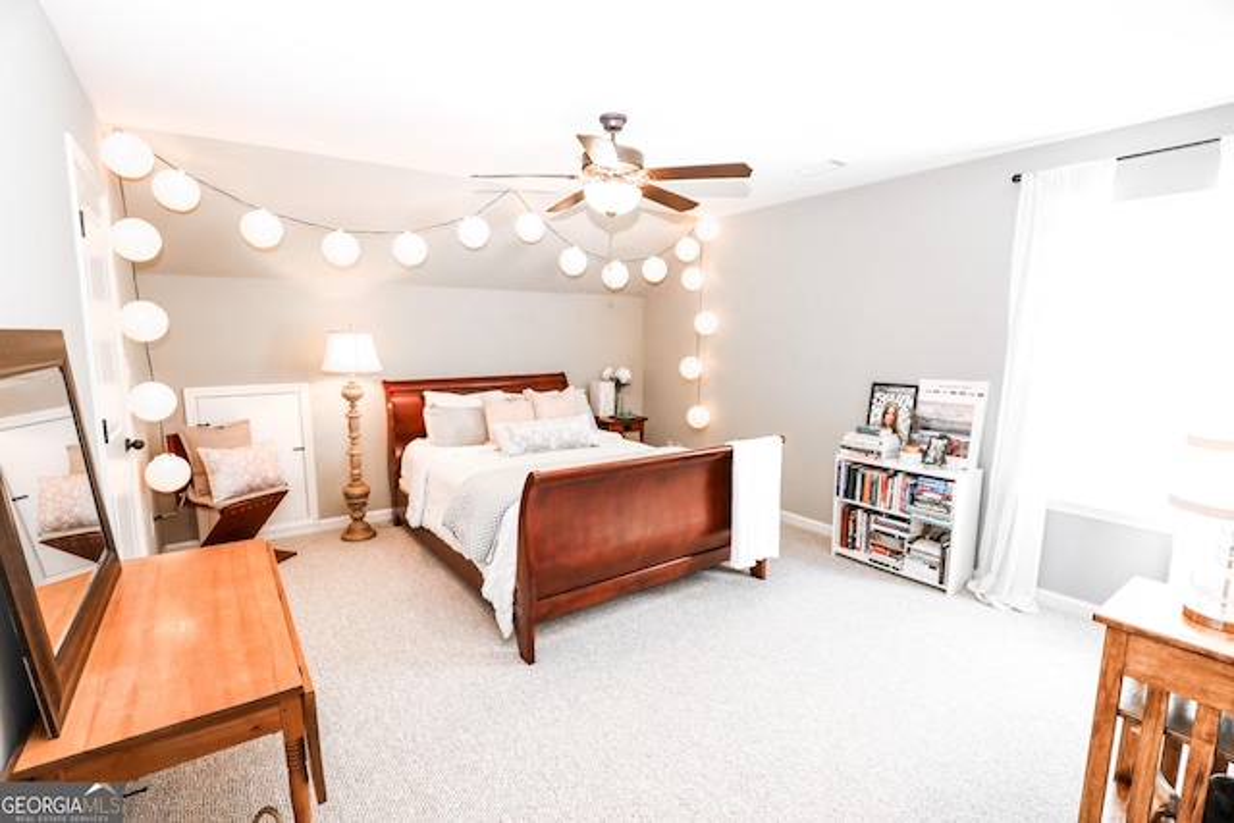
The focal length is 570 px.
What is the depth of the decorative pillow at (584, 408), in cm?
505.5
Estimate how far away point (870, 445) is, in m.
3.812
